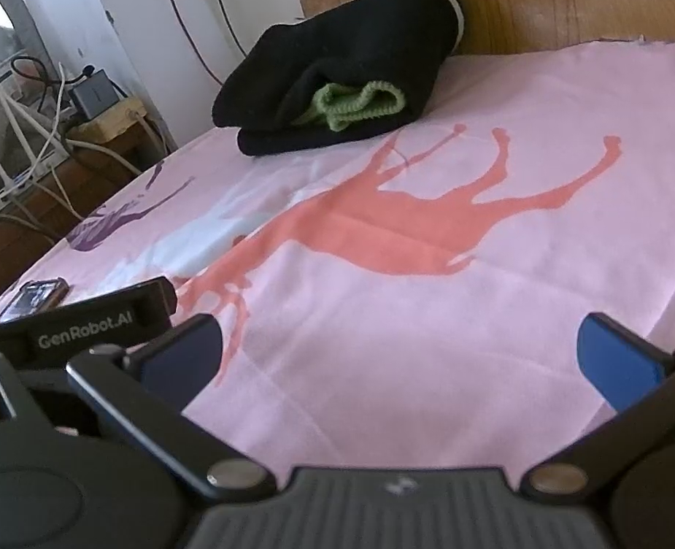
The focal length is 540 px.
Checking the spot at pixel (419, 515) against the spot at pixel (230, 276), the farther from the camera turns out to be the spot at pixel (230, 276).
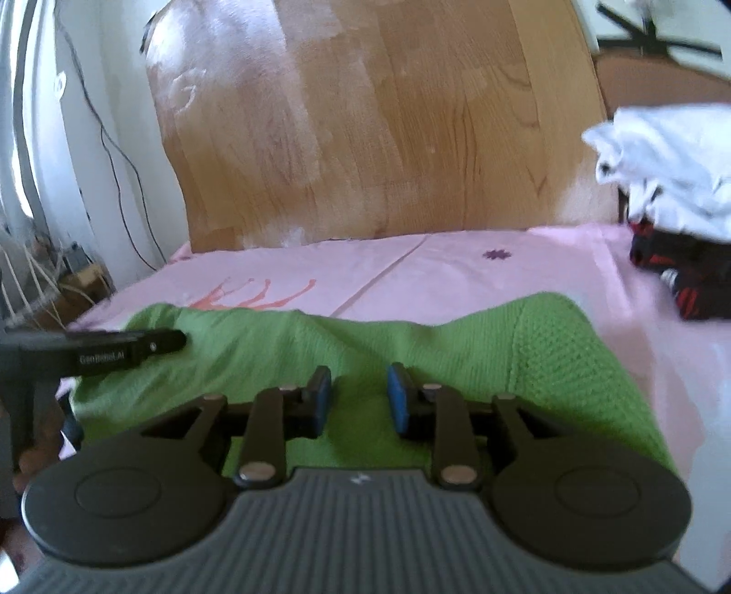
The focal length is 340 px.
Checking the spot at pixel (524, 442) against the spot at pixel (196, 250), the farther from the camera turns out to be the spot at pixel (196, 250).
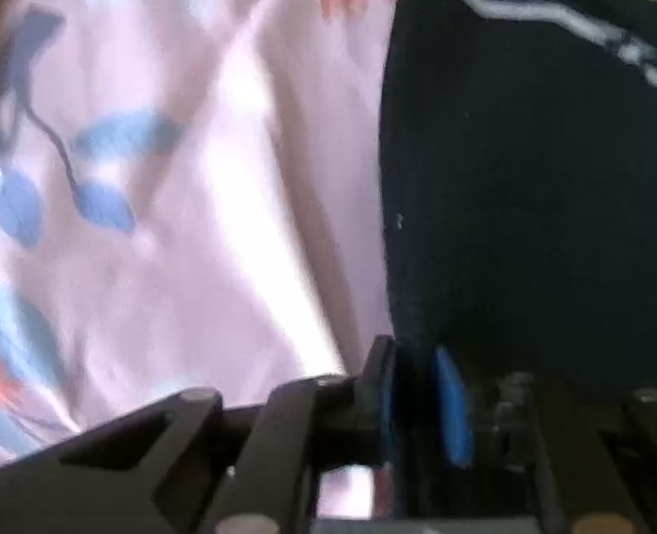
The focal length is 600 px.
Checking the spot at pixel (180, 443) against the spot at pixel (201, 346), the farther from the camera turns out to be the spot at pixel (201, 346).
